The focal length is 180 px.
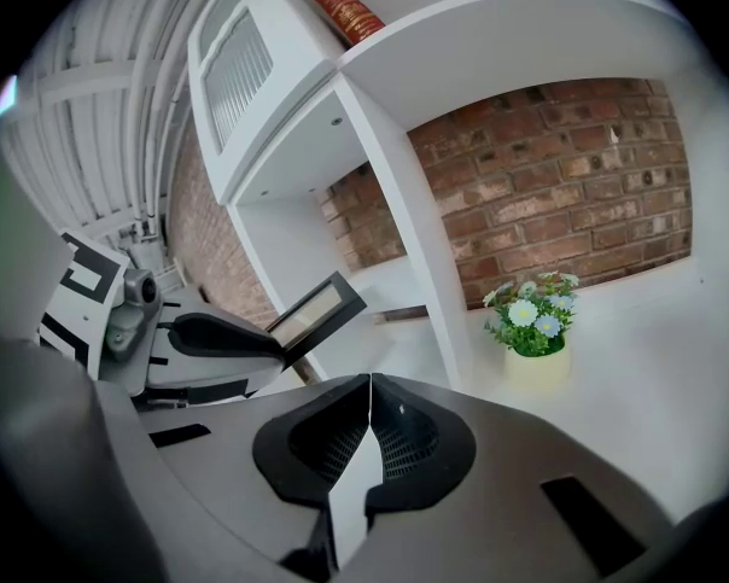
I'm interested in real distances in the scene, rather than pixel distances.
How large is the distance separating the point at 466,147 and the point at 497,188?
0.113 metres

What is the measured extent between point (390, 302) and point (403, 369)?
282 mm

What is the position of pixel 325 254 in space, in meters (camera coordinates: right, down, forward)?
(-0.095, -0.090, 0.430)

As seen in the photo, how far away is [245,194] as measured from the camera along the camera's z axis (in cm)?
25.5

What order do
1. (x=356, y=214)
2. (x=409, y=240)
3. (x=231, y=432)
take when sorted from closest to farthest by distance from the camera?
(x=231, y=432), (x=409, y=240), (x=356, y=214)

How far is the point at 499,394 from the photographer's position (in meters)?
0.254

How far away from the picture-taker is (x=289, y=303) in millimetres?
330

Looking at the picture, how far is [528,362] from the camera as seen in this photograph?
0.217 m

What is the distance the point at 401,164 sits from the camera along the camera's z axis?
176mm

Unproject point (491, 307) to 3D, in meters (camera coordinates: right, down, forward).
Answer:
(0.298, 0.038, 0.374)

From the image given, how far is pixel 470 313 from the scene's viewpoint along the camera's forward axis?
1.306 feet

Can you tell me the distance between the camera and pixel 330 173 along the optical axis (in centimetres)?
33.3

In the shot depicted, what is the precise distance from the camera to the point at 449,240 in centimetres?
41.1

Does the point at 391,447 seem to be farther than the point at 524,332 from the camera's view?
No

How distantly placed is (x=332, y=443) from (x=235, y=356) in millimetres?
95

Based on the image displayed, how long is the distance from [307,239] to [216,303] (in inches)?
74.85

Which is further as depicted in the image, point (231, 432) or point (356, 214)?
point (356, 214)
